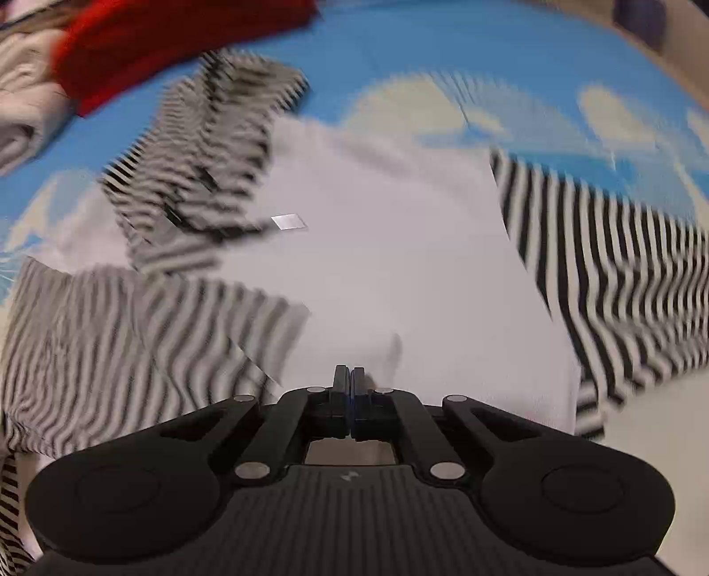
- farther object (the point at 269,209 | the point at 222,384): the point at 269,209
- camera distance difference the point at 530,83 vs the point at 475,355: 0.150 m
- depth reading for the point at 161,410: 0.185 m
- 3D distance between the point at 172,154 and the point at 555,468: 0.393 m
